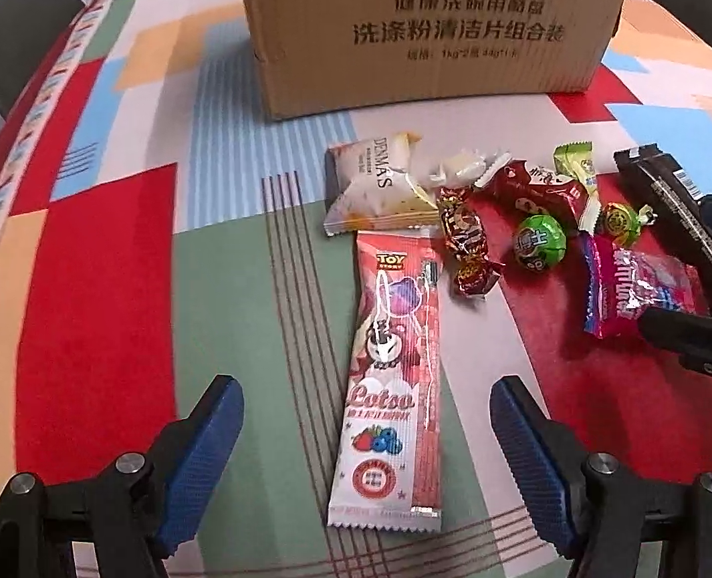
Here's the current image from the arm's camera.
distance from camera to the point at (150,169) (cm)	22.2
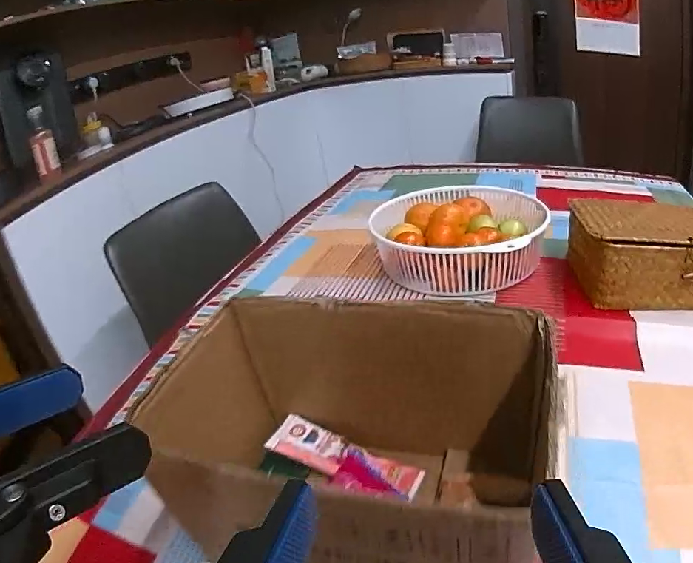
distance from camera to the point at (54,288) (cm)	92.9
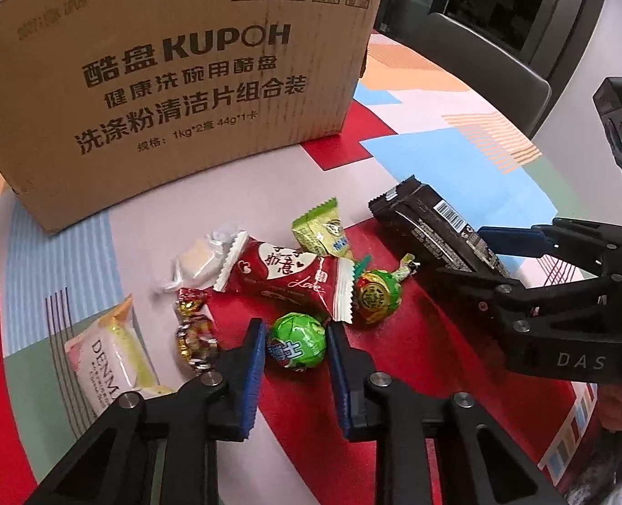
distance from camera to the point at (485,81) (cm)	44.0
